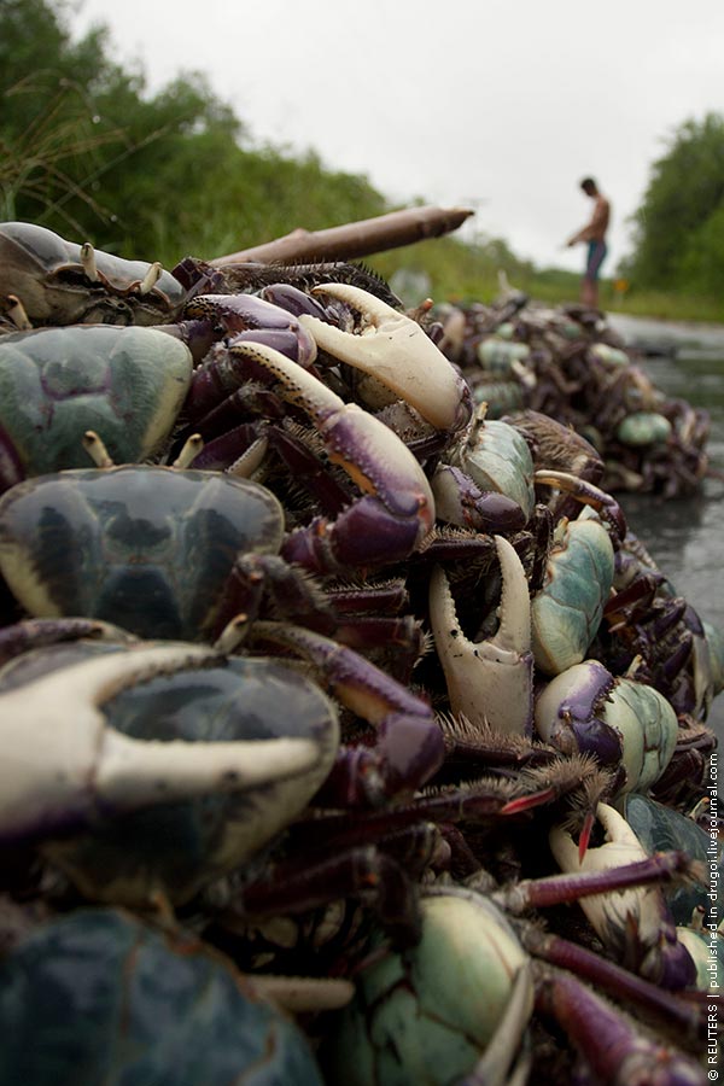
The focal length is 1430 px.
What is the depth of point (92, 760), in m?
0.432
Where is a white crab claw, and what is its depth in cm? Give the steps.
Pixel: (492, 659)
Opposite edges: (495, 538), (495, 729)
Size in pixels = 729 - 538 = 191 px
Actual size: about 7.8 cm
Distance from the camera = focal length * actual size / size in pixels = 1430 * 7.8 / 191 = 58.4 cm
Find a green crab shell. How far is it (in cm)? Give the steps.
Pixel: (572, 596)
Opposite edges: (549, 673), (594, 514)
Size in pixels = sqrt((594 - 549)^2 + (673 - 514)^2) = 165 px
Actual size: about 7.4 cm
Distance from the camera = focal length * actual size / size in pixels = 1430 * 7.4 / 165 = 64.1 cm
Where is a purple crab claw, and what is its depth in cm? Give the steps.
Pixel: (365, 466)
Opposite edges: (256, 343), (396, 560)
Size in pixels = sqrt((396 - 256)^2 + (560 - 343)^2) = 258 px
Actual size: about 9.4 cm
Distance from the camera = focal length * actual size / size in pixels = 1430 * 9.4 / 258 = 52.1 cm
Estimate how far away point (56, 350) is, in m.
0.542
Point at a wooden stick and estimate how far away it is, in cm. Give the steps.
Pixel: (352, 238)
Opposite edges: (210, 262), (473, 214)
Size in pixels = sqrt((473 - 210)^2 + (262 - 214)^2) = 267 px
Actual size: about 15.6 cm
Distance from the camera = focal length * actual size / size in pixels = 1430 * 15.6 / 267 = 83.6 cm
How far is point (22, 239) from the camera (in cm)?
58.5
